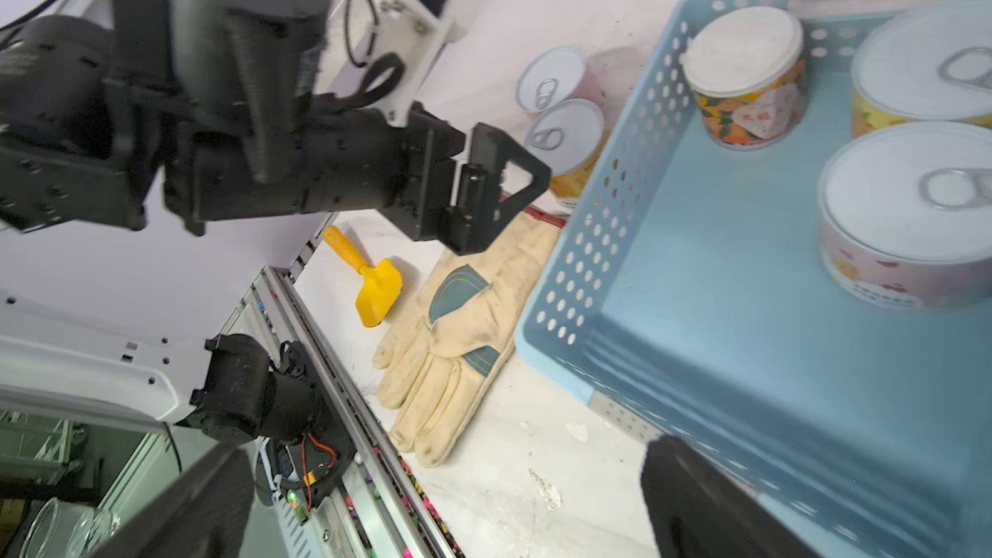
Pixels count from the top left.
**what in-plane offset gets the end effector aligned with the pink can at [935, 194] in the wrist cam view
Options: right by 23.7 centimeters, up by 0.7 centimeters | left by 23.7 centimeters, up by 0.7 centimeters**
right by 23.7 centimeters, up by 0.7 centimeters

**How far should I advance the hand so its fingertips are level with the light blue basket at [877, 415]?
Options: 21.3 centimeters | 9.7 centimeters**
9.7 centimeters

**Say the depth of the pink can at [935, 194].
Options: 2.4 centimeters | 10.0 centimeters | 20.4 centimeters | 4.9 centimeters**
20.4 centimeters

